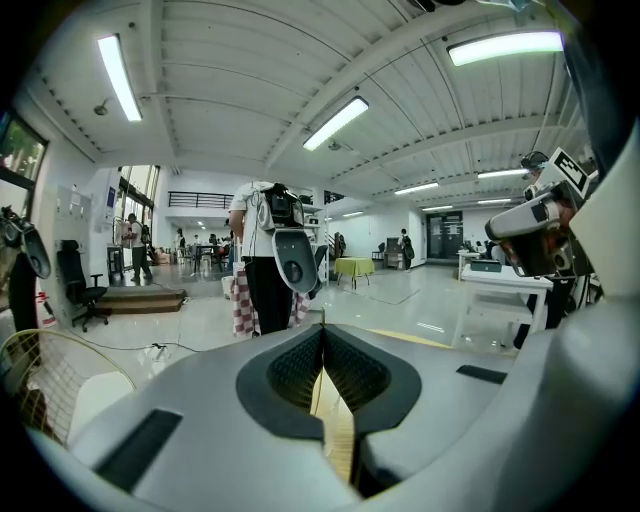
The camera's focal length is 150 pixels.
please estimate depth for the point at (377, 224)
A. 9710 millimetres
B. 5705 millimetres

B

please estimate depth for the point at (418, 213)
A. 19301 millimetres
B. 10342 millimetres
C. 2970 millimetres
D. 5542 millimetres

D

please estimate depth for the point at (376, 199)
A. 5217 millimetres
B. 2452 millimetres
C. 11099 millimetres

A

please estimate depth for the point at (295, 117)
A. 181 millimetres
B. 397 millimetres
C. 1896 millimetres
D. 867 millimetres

C

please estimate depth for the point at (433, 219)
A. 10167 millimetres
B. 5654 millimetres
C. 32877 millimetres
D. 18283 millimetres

B

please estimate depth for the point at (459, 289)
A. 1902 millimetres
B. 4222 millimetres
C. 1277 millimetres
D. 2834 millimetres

D

